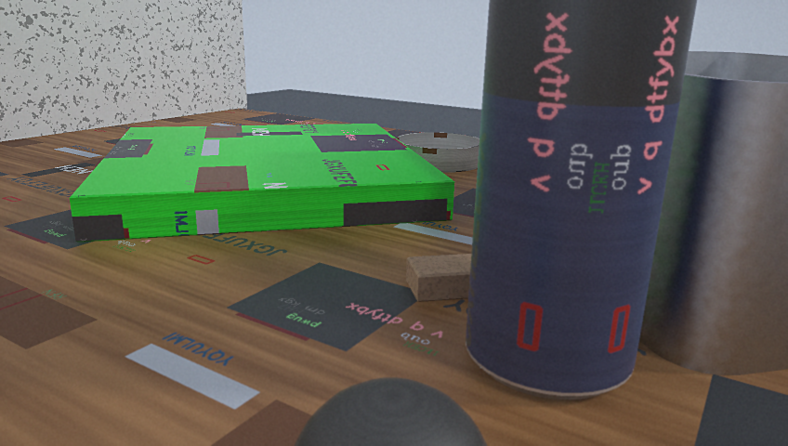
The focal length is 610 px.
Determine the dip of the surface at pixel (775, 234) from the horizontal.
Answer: 90 degrees
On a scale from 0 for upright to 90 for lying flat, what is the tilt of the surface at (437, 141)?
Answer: 3 degrees
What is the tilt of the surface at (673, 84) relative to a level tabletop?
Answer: 90 degrees
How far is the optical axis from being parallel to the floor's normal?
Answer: 72 degrees
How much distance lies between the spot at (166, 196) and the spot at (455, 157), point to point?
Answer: 21 cm
